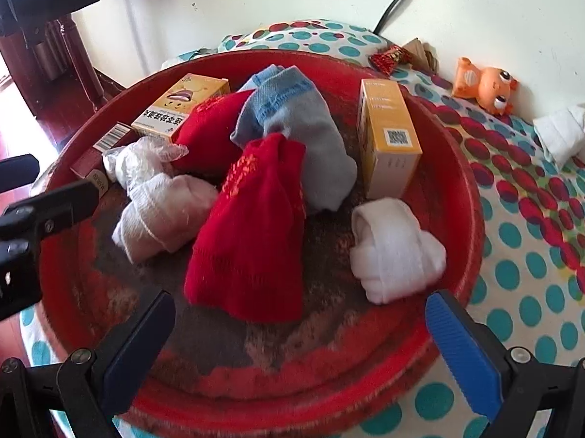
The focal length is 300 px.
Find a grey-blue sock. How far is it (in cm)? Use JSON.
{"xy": [289, 105], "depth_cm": 17.0}
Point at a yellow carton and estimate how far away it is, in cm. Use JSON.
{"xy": [165, 116], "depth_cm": 22.5}
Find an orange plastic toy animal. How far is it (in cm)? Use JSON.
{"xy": [490, 85], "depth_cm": 26.1}
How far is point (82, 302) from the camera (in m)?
0.161
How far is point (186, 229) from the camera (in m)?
0.170
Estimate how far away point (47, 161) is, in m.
1.098
